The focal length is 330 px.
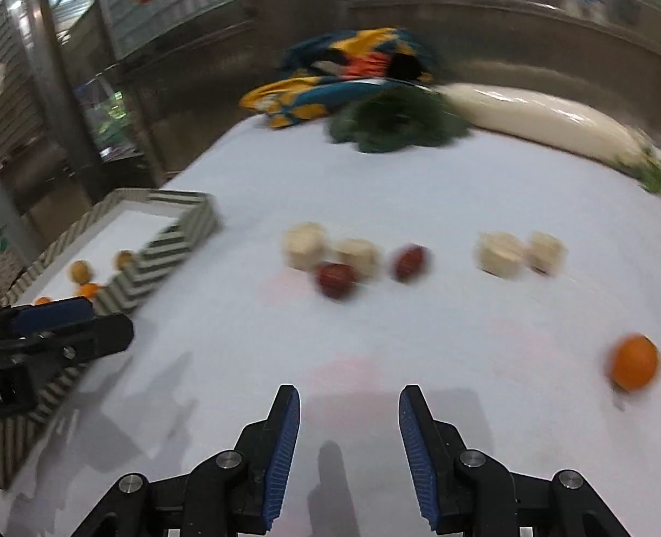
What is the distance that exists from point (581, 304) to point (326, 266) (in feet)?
0.56

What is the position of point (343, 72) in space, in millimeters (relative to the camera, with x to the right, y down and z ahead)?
(20, -369, 547)

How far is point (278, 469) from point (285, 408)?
0.080ft

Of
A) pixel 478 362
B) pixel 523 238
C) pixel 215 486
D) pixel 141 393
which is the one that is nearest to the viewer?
pixel 215 486

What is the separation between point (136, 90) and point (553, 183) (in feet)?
4.04

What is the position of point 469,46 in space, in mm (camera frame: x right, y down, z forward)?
(247, -423, 482)

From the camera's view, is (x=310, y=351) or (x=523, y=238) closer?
(x=310, y=351)

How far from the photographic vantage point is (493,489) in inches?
2.22

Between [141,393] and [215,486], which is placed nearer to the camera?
[215,486]

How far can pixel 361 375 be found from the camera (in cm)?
16.9

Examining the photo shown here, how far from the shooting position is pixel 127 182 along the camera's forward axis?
5.114ft

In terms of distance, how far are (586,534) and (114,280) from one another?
0.29m

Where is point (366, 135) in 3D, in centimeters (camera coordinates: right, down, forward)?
(4.2, -16.2, 38.2)

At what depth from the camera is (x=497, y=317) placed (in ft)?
0.59

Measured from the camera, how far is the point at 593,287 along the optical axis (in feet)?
0.59

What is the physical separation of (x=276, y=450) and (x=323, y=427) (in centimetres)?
7.7

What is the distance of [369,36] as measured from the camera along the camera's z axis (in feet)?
1.62

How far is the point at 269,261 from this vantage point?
255mm

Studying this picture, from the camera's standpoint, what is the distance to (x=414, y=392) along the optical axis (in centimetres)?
10.7

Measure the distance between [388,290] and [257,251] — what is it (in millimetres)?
116

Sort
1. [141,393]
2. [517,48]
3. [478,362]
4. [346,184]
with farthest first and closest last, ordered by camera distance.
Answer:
1. [517,48]
2. [346,184]
3. [141,393]
4. [478,362]

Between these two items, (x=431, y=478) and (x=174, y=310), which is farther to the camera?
(x=174, y=310)

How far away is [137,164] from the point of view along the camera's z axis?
1391 millimetres
